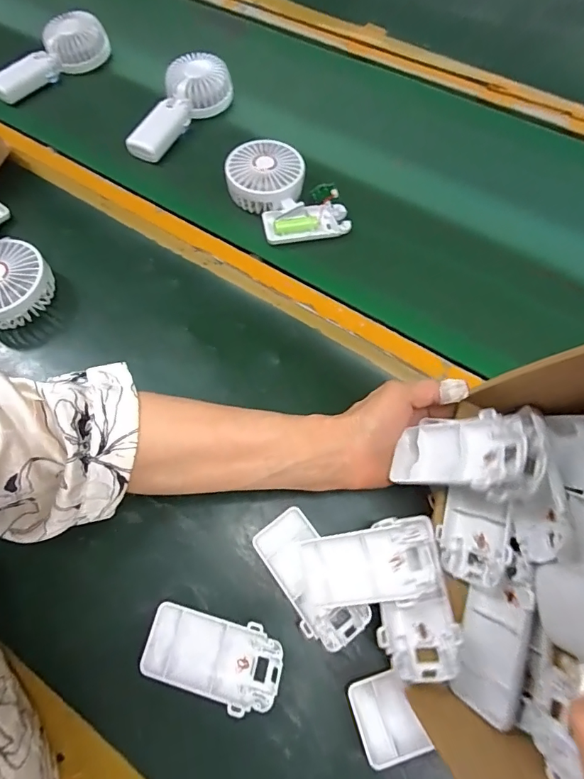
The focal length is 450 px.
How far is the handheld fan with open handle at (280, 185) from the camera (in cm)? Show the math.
Edges: (240, 144), (322, 240)
Real size: about 14.3 cm
Size in pixels = sqrt((322 - 240)^2 + (240 - 144)^2) = 126 px
Distance from the camera = focal length * real size / size in pixels = 450 * 14.3 / 126 = 51.1 cm
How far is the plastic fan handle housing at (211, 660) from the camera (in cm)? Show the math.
Edges: (146, 639), (280, 683)
Real size: about 10.0 cm
Size in pixels = sqrt((280 - 146)^2 + (683 - 639)^2) = 141 px
Distance from the camera = focal length * real size / size in pixels = 450 * 10.0 / 141 = 31.9 cm
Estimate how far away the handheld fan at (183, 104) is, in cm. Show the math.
Edges: (125, 145), (227, 67)
Real size: about 16.8 cm
Size in pixels = sqrt((227 - 125)^2 + (145 - 67)^2) = 128 px
Distance from the camera = focal length * real size / size in pixels = 450 * 16.8 / 128 = 59.1 cm
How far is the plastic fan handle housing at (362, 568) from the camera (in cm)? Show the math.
Edges: (302, 577), (438, 555)
Real size: about 9.8 cm
Size in pixels = sqrt((438 - 302)^2 + (577 - 555)^2) = 138 px
Distance from the camera = focal length * real size / size in pixels = 450 * 9.8 / 138 = 32.0 cm
